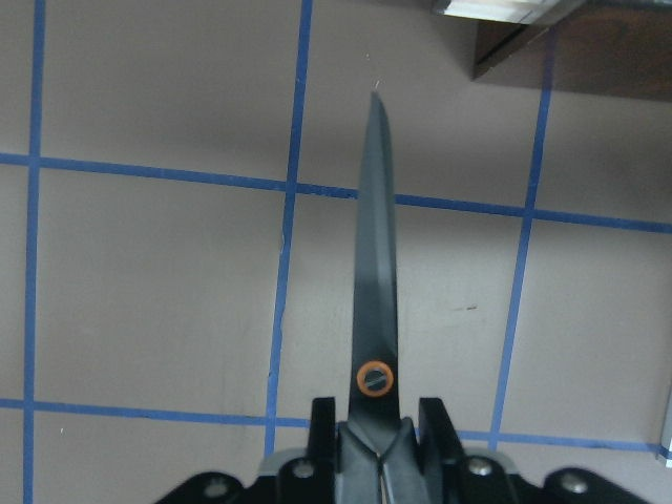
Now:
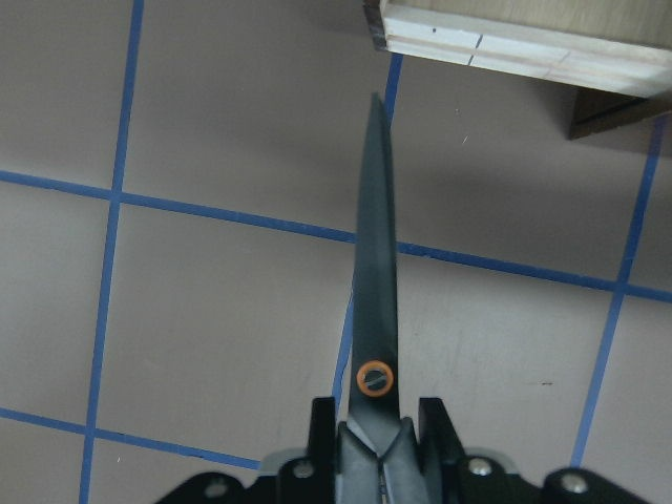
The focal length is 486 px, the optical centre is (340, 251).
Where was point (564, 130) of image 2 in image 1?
[468, 71]
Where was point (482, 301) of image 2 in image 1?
[406, 237]
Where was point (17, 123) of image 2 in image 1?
out of view
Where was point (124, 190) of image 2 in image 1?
[42, 154]
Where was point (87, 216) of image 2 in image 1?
[5, 184]
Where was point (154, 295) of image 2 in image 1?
[84, 259]
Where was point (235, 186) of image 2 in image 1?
[158, 142]
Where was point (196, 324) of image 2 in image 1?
[131, 285]
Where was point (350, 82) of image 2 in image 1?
[263, 33]
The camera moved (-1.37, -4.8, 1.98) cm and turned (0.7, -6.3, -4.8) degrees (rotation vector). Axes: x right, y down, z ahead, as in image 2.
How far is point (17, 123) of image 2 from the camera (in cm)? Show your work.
Match in image 1: out of view, so can't triangulate
Estimated depth ≈ 45.9 cm
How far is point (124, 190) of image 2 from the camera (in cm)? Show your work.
Match in image 1: (42, 154)
Lens distortion: small
Corrected for the turn = (42, 154) rotated by (-0.7, 6.3, 4.8) degrees = (120, 145)
Parallax in y = 145 − 190 = -45 px
Pixels from centre = 145 − 251 = -106 px
Depth = (focal length × move down − pixels from centre × move ahead) ÷ parallax = (486 × (-4.8) − (-106) × 1.98) ÷ (-45) = (-2332.8 − (-209.88)) ÷ (-45) = -2122.92 ÷ (-45) = 47.2 cm
